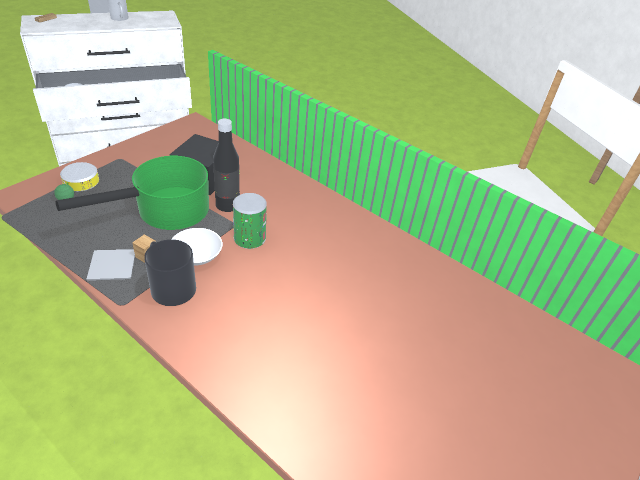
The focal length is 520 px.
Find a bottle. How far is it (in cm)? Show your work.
Location: (226, 168)
Opposite edges: (213, 166), (238, 164)
Size in pixels = √((238 − 213)² + (166 − 164)²) = 25 px
Physical size ≈ 5.7 cm
Depth = focal length × physical size / size in pixels = 520 × 5.7 / 25 = 118.6 cm
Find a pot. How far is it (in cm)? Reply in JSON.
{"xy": [160, 183], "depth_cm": 129.3}
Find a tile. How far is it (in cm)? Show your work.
Location: (111, 264)
Opposite edges: (90, 265), (133, 264)
Size in pixels = √((133 − 90)² + (265 − 264)²) = 43 px
Physical size ≈ 9.0 cm
Depth = focal length × physical size / size in pixels = 520 × 9.0 / 43 = 108.8 cm
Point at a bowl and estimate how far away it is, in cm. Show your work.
Location: (201, 244)
Opposite edges: (188, 229), (213, 258)
Size in pixels = √((213 − 188)² + (258 − 229)²) = 38 px
Physical size ≈ 9.0 cm
Depth = focal length × physical size / size in pixels = 520 × 9.0 / 38 = 123.2 cm
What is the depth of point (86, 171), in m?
1.281
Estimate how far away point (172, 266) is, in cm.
108.1
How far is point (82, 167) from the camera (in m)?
1.292
